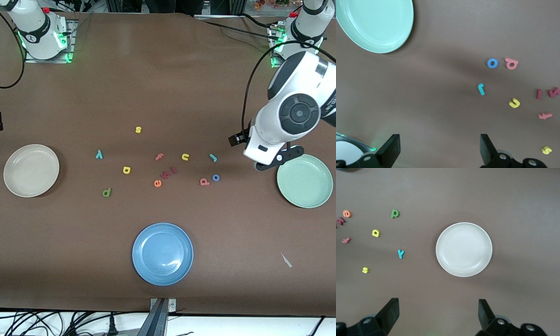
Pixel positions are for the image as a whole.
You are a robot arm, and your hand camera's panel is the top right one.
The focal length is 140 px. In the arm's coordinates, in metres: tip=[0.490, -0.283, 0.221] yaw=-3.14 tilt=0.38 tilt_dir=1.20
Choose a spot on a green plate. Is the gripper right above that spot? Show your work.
Green plate: at (376, 22)
Spot straight below the gripper: (456, 73)
Gap right in the image ≈ -0.203 m
Gap up in the image ≈ 0.130 m
Image right, in the arm's axes = (cos(yaw), sin(yaw)) = (cos(-3.14), sin(-3.14)) = (-1.000, -0.002)
Image up, in the arm's axes = (-sin(yaw), cos(yaw)) = (0.002, -1.000)
Move = gap right × image right + gap up × image up = -0.203 × (-1.000, -0.002) + 0.130 × (0.002, -1.000) = (0.203, -0.130) m
Goal = tip + move = (0.490, -0.283) + (0.203, -0.130) = (0.693, -0.413) m
Distance to move = √(0.203² + (-0.130)²) = 0.241 m
Lined up (within 0.02 m)? 0.241 ≥ 0.02, so no
